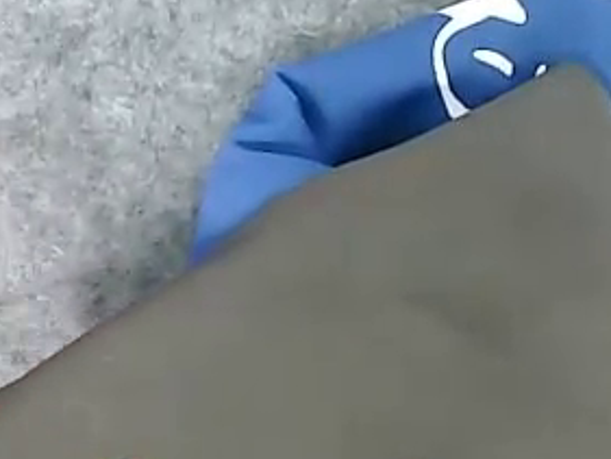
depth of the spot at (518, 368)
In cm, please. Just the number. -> 21.9
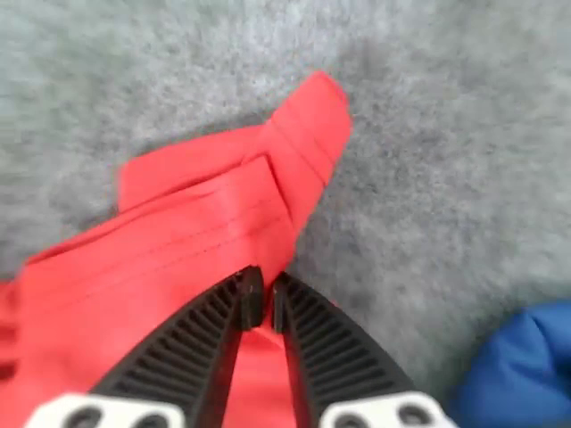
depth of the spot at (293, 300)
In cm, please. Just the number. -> 11.9
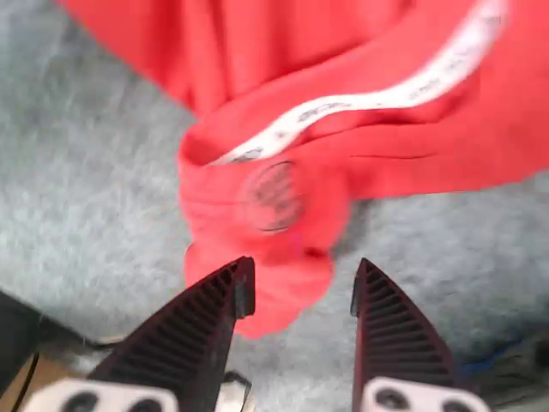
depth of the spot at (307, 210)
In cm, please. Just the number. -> 19.4
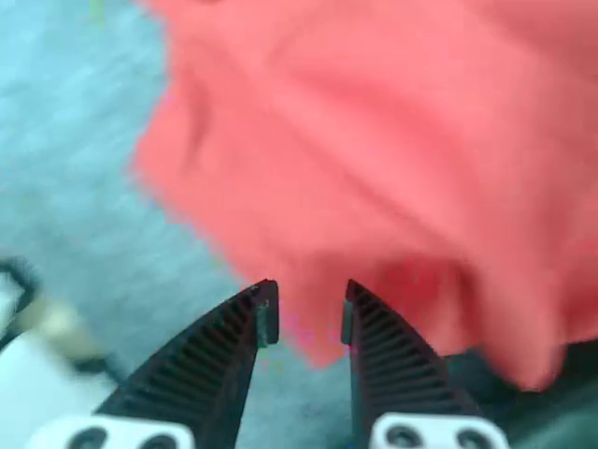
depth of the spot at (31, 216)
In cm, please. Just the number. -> 14.3
